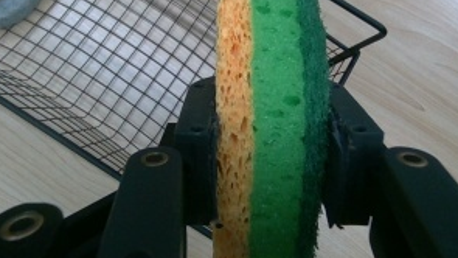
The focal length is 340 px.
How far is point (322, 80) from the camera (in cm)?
8.1
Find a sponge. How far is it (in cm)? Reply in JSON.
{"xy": [270, 67], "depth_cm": 7.9}
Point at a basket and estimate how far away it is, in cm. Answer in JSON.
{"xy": [90, 69], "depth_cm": 26.8}
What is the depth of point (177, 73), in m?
0.276
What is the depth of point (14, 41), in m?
0.264
